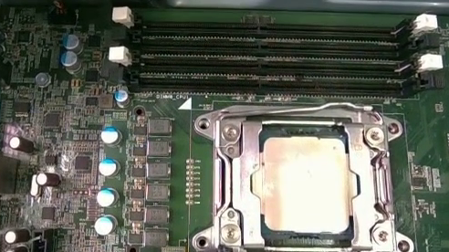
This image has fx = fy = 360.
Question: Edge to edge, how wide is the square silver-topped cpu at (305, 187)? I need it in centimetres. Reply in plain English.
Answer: The real-world width of the square silver-topped cpu at (305, 187) is close to 4.6cm.

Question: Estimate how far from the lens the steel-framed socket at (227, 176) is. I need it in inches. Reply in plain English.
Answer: The range from the camera to the steel-framed socket at (227, 176) is 6.7in.

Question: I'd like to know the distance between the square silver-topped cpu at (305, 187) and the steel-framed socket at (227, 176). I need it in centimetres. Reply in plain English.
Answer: The distance separating the square silver-topped cpu at (305, 187) and the steel-framed socket at (227, 176) is roughly 3.6cm.

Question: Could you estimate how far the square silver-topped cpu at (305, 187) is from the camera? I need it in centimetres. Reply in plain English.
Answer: Measured from the camera, the square silver-topped cpu at (305, 187) is 16.7cm away.

